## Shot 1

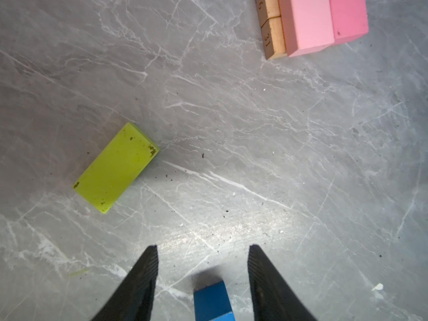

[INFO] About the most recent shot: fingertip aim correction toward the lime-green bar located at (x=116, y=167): left: 6.3 centimeters, then up: 1.3 centimeters
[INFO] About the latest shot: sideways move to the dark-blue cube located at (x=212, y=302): right: 0.8 centimeters
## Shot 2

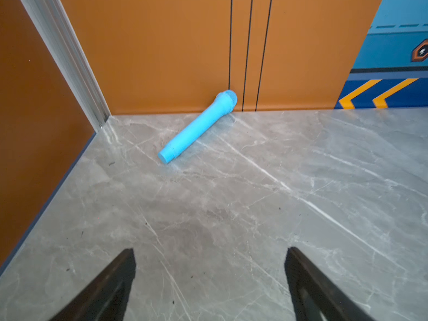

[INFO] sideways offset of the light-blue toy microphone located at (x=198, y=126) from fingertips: left: 2.0 centimeters
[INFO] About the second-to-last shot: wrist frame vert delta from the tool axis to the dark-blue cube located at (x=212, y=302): down: 9.1 centimeters
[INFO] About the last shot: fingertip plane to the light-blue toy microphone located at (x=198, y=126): 30.0 centimeters
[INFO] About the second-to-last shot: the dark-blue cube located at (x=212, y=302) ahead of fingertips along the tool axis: 2.7 centimeters
